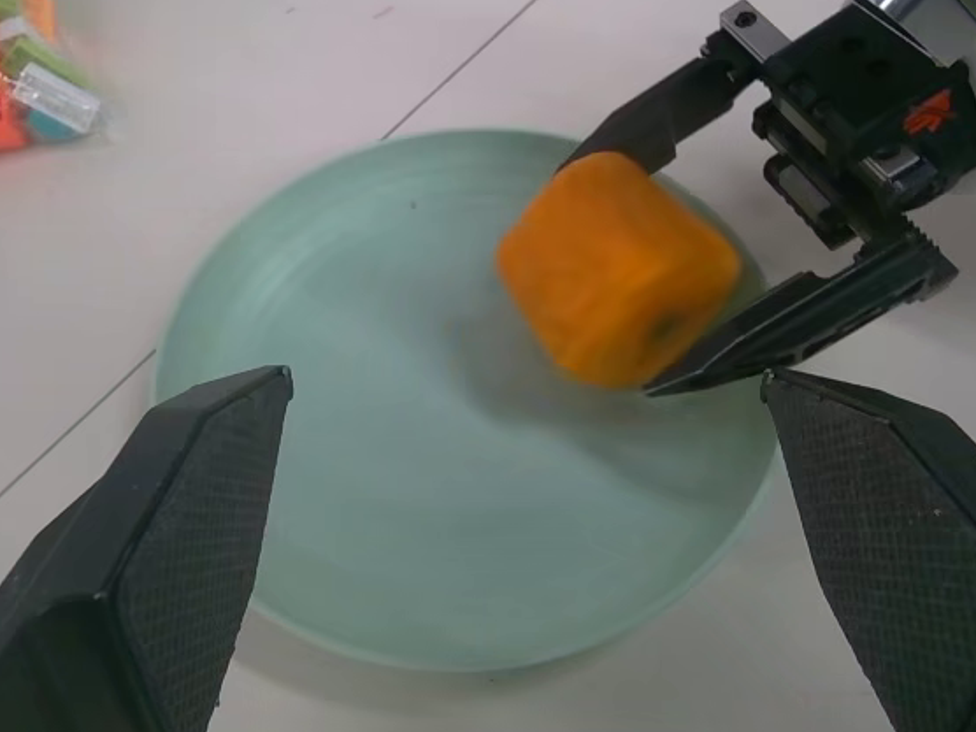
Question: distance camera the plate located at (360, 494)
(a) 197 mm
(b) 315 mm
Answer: a

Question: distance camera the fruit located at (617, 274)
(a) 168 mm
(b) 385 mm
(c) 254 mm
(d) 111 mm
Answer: a

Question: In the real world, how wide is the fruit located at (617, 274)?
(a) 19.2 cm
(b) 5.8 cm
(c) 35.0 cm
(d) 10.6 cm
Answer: b

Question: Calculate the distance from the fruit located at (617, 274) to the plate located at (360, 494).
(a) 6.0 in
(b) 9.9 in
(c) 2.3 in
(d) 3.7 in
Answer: d

